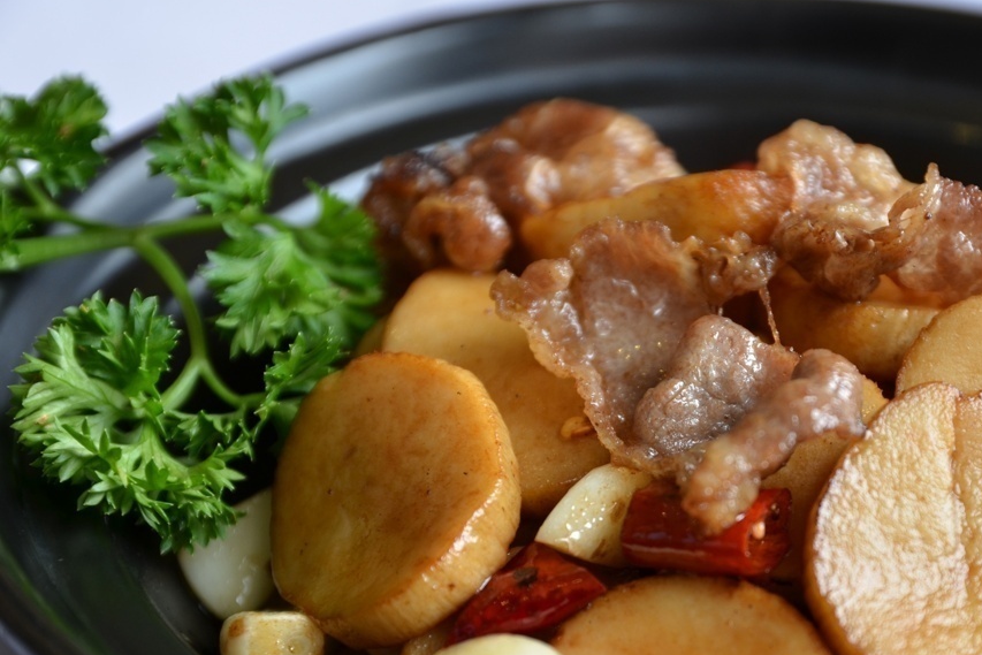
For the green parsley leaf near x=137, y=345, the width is 5.6 centimetres.
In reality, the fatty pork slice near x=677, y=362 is 3.4 centimetres wide.
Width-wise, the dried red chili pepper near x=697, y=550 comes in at 1.1 centimetres.
